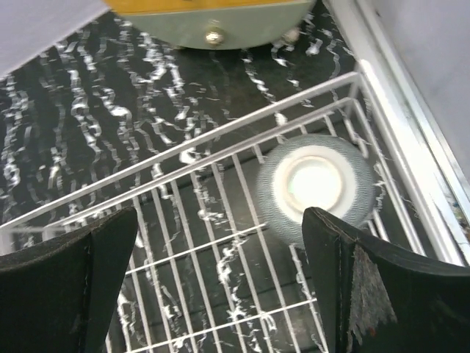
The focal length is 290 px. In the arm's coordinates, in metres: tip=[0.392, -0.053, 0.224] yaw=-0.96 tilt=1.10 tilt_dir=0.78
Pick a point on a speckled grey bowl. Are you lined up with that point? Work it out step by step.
Speckled grey bowl: at (328, 157)
Where the gripper would land if lowered straight down: (265, 222)
Offset right in the image ≈ 0.059 m
Offset up in the image ≈ 0.051 m
Image right, in the arm's axes = (cos(yaw), sin(yaw)) = (cos(-0.96), sin(-0.96)) = (0.574, -0.819)
Image up, in the arm's axes = (-sin(yaw), cos(yaw)) = (0.819, 0.574)
Move = offset right × image right + offset up × image up = 0.059 × (0.574, -0.819) + 0.051 × (0.819, 0.574) = (0.076, -0.019) m
Target = tip + move = (0.392, -0.053) + (0.076, -0.019) = (0.468, -0.072) m
Distance to move = √(0.076² + (-0.019)²) = 0.078 m
Lined up (within 0.02 m)? 0.078 ≥ 0.02, so no
